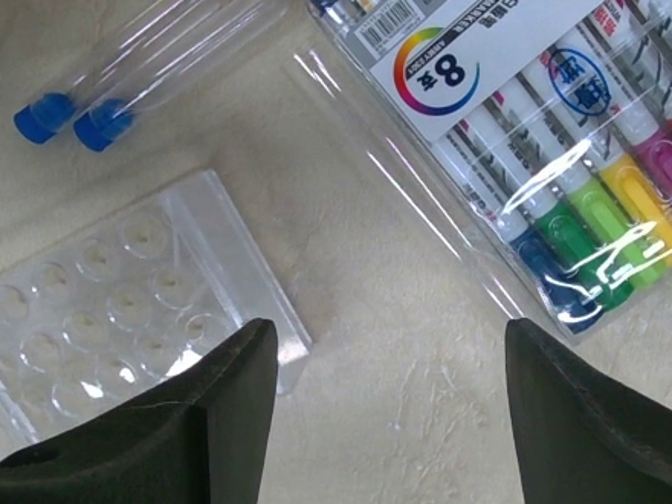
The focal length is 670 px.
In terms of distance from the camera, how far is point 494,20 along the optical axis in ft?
0.628

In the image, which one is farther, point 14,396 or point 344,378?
point 14,396

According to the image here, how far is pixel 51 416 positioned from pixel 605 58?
0.817ft

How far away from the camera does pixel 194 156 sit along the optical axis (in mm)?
237

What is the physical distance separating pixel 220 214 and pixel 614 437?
182 mm

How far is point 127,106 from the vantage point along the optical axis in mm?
227

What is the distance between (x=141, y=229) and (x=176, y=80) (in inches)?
2.22

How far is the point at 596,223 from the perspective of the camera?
0.666 feet

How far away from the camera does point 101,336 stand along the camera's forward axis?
26.5 centimetres

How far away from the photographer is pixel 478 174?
20.8cm

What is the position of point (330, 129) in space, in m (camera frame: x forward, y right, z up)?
(0.225, -0.001, 0.041)

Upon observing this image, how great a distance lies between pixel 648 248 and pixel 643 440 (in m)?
0.142

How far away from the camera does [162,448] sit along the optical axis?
8.0cm

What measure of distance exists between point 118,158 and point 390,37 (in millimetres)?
107

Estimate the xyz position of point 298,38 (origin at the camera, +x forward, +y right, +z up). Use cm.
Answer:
(21.9, -1.2, 6.9)

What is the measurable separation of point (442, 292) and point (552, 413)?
0.133 metres

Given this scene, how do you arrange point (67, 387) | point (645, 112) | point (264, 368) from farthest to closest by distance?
point (67, 387), point (645, 112), point (264, 368)

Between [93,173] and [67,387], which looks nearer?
[93,173]

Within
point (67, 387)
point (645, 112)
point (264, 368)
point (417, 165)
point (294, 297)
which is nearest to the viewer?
point (264, 368)

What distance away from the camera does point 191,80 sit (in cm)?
22.7

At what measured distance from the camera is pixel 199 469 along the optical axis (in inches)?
3.60

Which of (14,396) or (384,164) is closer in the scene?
(384,164)

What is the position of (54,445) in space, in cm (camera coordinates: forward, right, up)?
(8.3, -3.4, -2.4)
